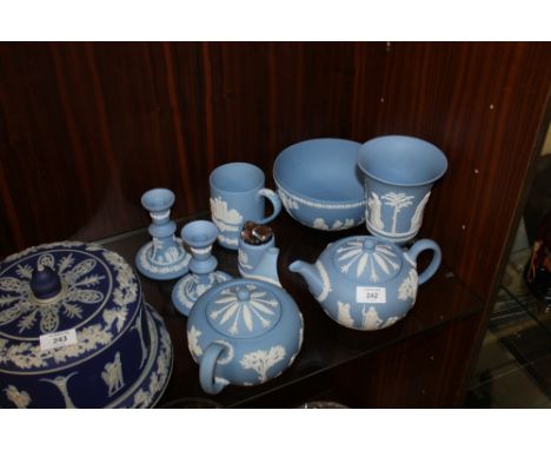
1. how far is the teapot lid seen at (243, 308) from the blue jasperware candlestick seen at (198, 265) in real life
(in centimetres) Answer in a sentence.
Going straight from the blue jasperware candlestick seen at (198, 265) to the teapot lid seen at (243, 308) covers 13.7 centimetres.
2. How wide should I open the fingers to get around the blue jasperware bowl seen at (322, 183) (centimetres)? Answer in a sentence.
The estimated width of the blue jasperware bowl seen at (322, 183) is 13.8 centimetres.
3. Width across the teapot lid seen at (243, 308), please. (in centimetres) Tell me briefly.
The teapot lid seen at (243, 308) measures 8.7 centimetres across.
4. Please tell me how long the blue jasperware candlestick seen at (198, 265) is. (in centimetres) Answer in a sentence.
The span of the blue jasperware candlestick seen at (198, 265) along its longest direction is 12.4 centimetres.
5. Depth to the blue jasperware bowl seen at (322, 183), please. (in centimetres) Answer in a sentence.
The distance between the lens and the blue jasperware bowl seen at (322, 183) is 126.5 centimetres.
